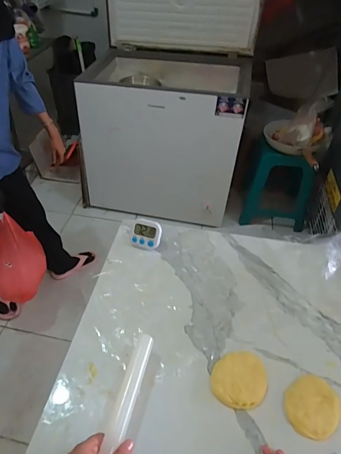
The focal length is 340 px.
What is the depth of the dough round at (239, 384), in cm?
53.5
